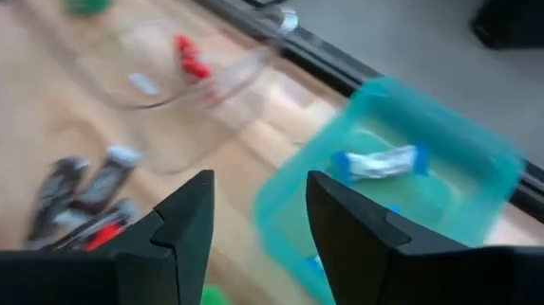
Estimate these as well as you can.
Input: how far up or down should you move the gripper, in its own frame, to line up on the green can @ (86, 5)? Tell me briefly.
Output: 75mm up in the tool frame.
Input: Does aligning the hand with the teal bin @ (452, 199) involve moving right? Write 1 for yes and 0 for no.
Output: 1
Input: left or right of the gripper, the green can @ (86, 5)? Answer in a sentence.
Output: Pretty sure it's left.
Input: What forward advance puts the fingertips level with the teal bin @ (452, 199)? Tell me briefly.
Output: 144mm or so.
Input: If I'm looking through this camera, how far away is the green can @ (86, 5)? Answer in a sentence.
Output: That's 415mm.
